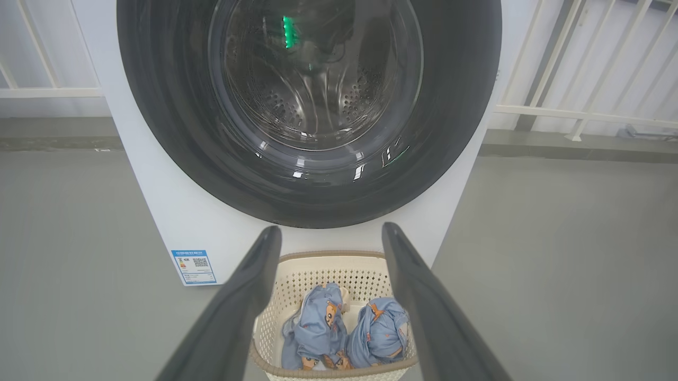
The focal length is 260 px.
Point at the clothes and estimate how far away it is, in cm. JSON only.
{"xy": [340, 329], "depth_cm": 51.7}
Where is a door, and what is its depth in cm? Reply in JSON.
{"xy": [159, 132], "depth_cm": 36.2}
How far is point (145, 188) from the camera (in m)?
0.439
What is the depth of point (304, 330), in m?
0.454
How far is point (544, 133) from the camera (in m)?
1.632
